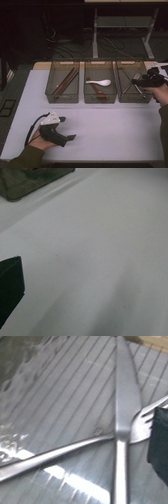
Hey, which is nearer the camera, the surface at column 162, row 371 or the slim silver metal table knife at column 122, row 433?
Answer:
the slim silver metal table knife at column 122, row 433
Identify whichever of the surface at column 18, row 341 and the surface at column 37, row 417 lies farther from the camera.
Answer:
the surface at column 37, row 417
Estimate the true distance between the surface at column 120, row 498 and the surface at column 18, row 341. Roughly is fine. Don't use digits.
Answer:
one hundred thirty-one millimetres
How far is the surface at column 58, row 436 from where the picture was taken? Roughly is fine. Don't use digits.
Answer:
two hundred nine millimetres
If you measured straight from the silver metal fork at column 62, row 450 to the surface at column 140, row 491 with a ruler, what would you get? Roughly is fine. Don't use digits.
Answer:
sixty-one millimetres
